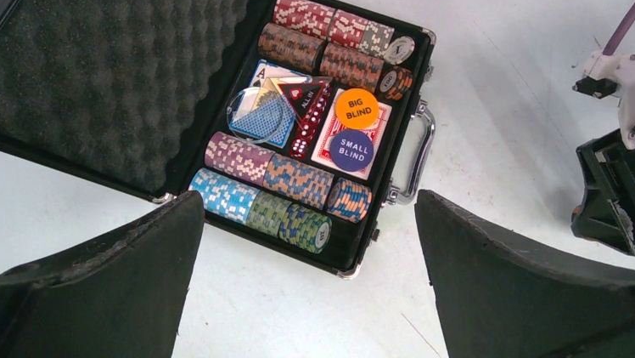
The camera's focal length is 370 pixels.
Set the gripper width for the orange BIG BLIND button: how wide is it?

around 4.7 cm

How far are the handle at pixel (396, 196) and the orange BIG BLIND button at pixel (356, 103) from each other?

around 11.2 cm

